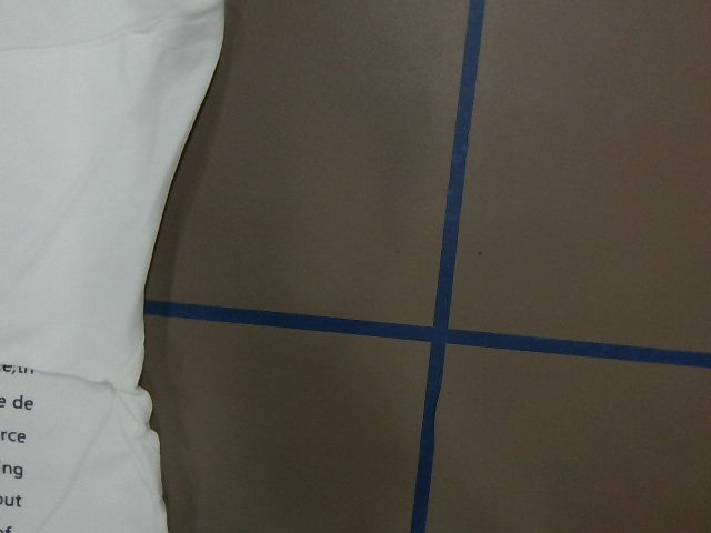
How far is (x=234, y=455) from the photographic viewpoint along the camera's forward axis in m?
0.340

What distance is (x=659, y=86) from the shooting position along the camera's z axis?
338 mm

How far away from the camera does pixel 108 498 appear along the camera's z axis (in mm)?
334

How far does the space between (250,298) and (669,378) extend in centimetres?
28.5

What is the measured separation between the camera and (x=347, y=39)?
334mm

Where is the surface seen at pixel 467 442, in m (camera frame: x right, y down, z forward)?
(0.074, 0.119, 0.343)

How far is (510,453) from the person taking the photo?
0.344 m

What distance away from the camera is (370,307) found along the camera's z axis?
0.339m

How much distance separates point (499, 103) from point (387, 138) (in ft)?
0.253

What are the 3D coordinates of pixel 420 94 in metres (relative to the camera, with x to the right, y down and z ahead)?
(0.042, -0.111, 0.336)

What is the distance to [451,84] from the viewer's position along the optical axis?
1.103ft

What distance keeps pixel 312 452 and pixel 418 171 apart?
19.9 cm

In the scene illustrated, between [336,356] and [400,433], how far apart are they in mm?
67

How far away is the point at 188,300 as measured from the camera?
337 millimetres

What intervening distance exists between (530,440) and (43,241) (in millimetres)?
344

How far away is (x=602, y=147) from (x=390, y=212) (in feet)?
0.482

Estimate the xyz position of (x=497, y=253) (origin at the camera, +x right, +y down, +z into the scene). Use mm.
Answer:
(93, -7, 340)

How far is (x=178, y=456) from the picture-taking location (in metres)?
0.339
